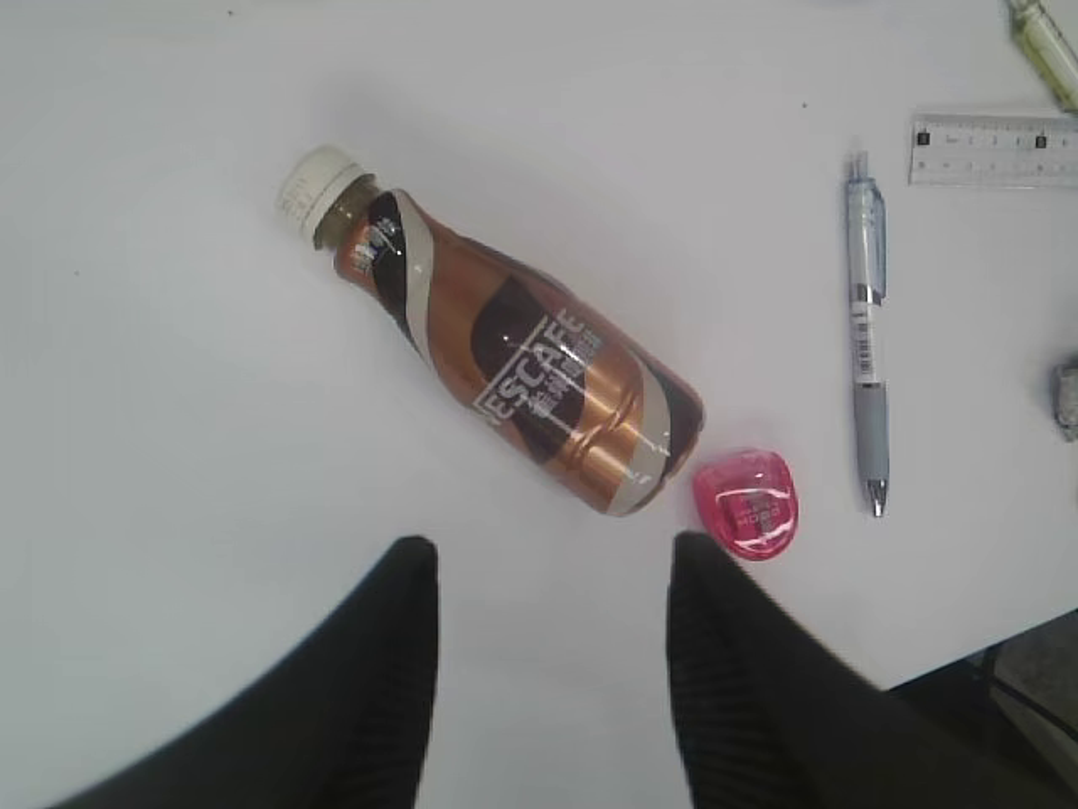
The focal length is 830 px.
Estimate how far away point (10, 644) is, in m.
0.312
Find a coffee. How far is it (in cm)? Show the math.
Pixel: (522, 380)
Edges: (295, 170), (674, 474)
Size in pixels = sqrt((674 - 295)^2 + (474 - 170)^2) = 486 px
Physical size ≈ 16.4 cm
Depth = focal length * physical size / size in pixels = 830 * 16.4 / 486 = 28.0 cm
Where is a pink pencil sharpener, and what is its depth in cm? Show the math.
Pixel: (748, 503)
Edges: (735, 453), (759, 560)
Size in pixels = sqrt((759 - 735)^2 + (560 - 453)^2) = 110 px
Physical size ≈ 4.3 cm
Depth = focal length * physical size / size in pixels = 830 * 4.3 / 110 = 32.4 cm
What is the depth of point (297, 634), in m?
0.324
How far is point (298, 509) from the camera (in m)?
0.323
